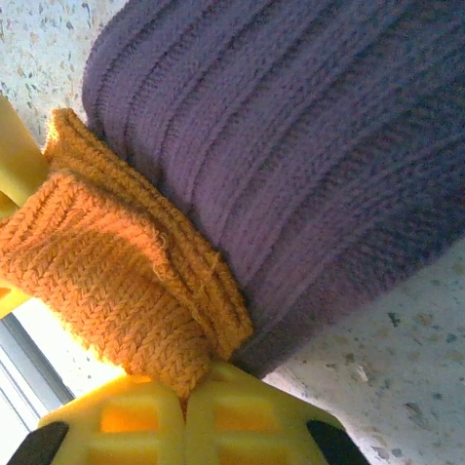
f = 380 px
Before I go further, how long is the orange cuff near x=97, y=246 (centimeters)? Best guess, 5.1 centimeters.
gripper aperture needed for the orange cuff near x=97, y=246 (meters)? Something like 0.036 meters.
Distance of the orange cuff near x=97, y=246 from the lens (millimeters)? Its depth is about 86 millimeters.
